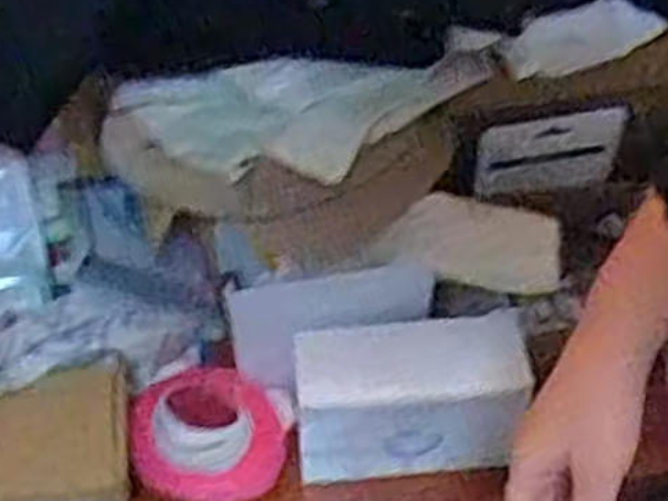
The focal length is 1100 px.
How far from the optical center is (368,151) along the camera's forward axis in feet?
2.241

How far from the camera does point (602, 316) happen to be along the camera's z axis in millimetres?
530

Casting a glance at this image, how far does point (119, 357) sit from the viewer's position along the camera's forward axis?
2.474 ft

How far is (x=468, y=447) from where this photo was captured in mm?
774

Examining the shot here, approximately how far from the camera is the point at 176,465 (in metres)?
0.752

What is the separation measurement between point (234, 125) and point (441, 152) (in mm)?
139

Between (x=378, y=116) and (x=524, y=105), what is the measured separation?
0.453 ft

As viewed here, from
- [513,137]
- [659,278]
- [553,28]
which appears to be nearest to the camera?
[659,278]

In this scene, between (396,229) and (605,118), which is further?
(605,118)

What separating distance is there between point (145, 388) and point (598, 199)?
369 millimetres

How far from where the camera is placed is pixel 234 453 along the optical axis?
74.8 centimetres

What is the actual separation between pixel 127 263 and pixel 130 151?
0.132 meters

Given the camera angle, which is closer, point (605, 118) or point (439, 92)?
point (439, 92)

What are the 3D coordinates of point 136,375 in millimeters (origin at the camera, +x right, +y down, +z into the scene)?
(-140, 88, 782)

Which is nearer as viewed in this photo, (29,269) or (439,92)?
(439,92)

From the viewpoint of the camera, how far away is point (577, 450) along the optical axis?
1.759ft

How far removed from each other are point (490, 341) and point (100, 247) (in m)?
0.293

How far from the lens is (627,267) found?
52.2cm

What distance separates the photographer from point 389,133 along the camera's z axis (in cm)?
68.4

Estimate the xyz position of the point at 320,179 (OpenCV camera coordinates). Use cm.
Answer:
(-0.8, -4.4, 68.2)

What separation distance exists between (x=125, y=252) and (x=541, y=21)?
347 mm

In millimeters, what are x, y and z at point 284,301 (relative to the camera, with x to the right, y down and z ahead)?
(-33, 33, 730)

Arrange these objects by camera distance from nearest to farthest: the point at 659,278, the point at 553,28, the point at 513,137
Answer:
the point at 659,278, the point at 553,28, the point at 513,137
